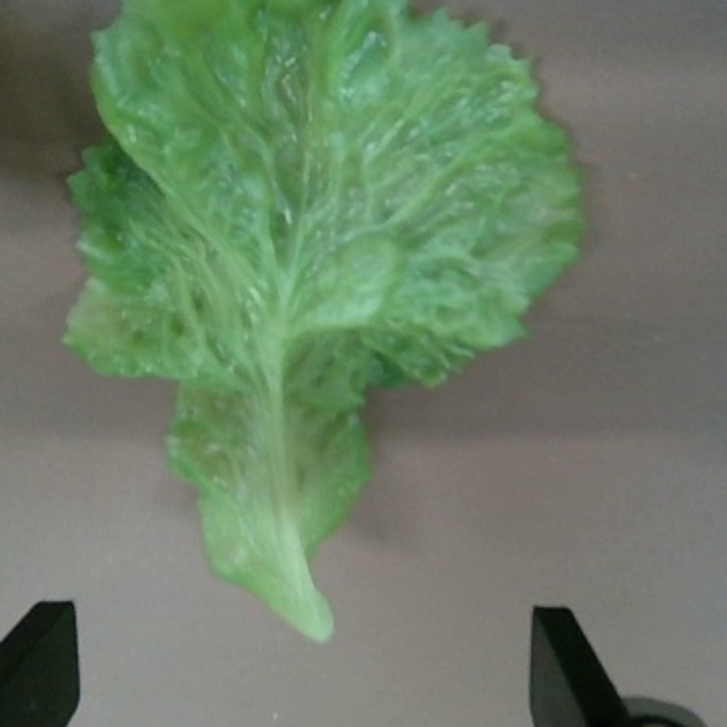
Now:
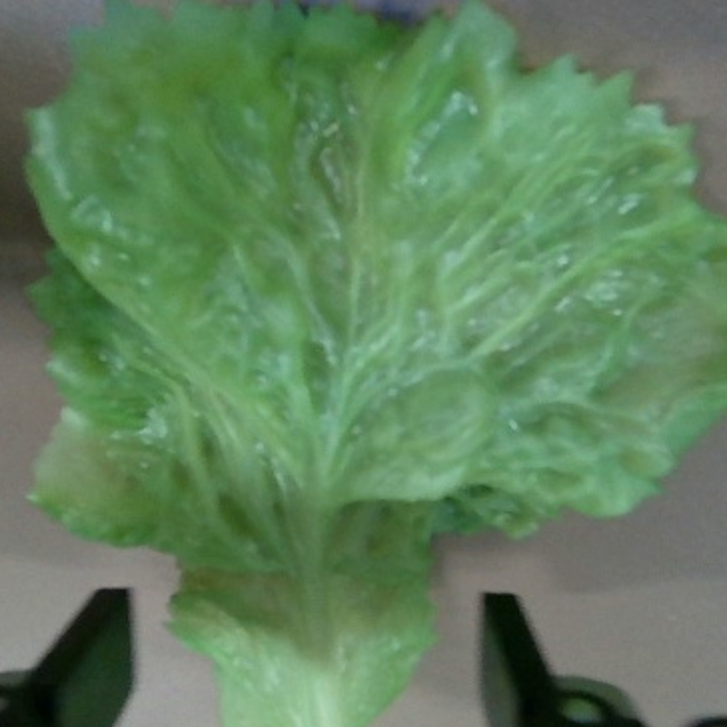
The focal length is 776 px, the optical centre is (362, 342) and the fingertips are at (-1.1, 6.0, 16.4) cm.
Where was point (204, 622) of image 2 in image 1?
[192, 445]
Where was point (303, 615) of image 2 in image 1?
[268, 431]
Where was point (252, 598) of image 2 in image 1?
[229, 418]
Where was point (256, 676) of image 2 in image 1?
[231, 488]
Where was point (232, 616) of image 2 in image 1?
[213, 437]
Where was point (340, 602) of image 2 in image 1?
[295, 428]
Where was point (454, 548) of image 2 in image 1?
[391, 422]
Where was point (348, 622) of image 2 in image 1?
[301, 446]
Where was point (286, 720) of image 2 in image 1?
[255, 521]
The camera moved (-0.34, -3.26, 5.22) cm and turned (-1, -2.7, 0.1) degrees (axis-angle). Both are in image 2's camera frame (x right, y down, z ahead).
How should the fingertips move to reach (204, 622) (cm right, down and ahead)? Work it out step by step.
Same point in image 1: (192, 445)
Lens distortion: small
Corrected for the turn = (192, 445) rotated by (1, 2.7, -0.1) degrees = (230, 431)
Parallax in y = 431 - 622 = -191 px
Pixels from centre = 431 - 342 = 89 px
Depth = (focal length · move down - pixels from centre · move ahead) / parallax = (776 · (-3.26) - 89 · 5.22) / (-191) = (-2529.76 - 464.58) / (-191) = -2994.34 / (-191) = 15.7 cm
Right of the camera = (x - centre x) · depth / focal length = (204 - 362) · 15.7 / 776 = -3.2 cm
Down from the camera = (y - centre y) · depth / focal length = (622 - 342) · 15.7 / 776 = 5.7 cm
From the fingertips = (right, down, depth) - fingertips = (-3.2, 5.7, 15.7) - (-1.1, 6.0, 16.4) = (-2.1, -0.3, -0.7) cm
Would closing now pinch that exact spot? maybe
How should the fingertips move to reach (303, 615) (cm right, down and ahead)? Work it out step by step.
Same point in image 1: (268, 431)
Lens distortion: small
Corrected for the turn = (268, 431) rotated by (1, 2.7, -0.1) degrees = (305, 417)
Parallax in y = 417 - 615 = -198 px
Pixels from centre = 417 - 342 = 75 px
Depth = (focal length · move down - pixels from centre · move ahead) / parallax = (776 · (-3.26) - 75 · 5.22) / (-198) = (-2529.76 - 391.5) / (-198) = -2921.26 / (-198) = 14.8 cm
Right of the camera = (x - centre x) · depth / focal length = (303 - 362) · 14.8 / 776 = -1.1 cm
Down from the camera = (y - centre y) · depth / focal length = (615 - 342) · 14.8 / 776 = 5.2 cm
From the fingertips = (right, down, depth) - fingertips = (-1.1, 5.2, 14.8) - (-1.1, 6.0, 16.4) = (0.0, -0.8, -1.6) cm
Would closing now pinch that exact spot? yes
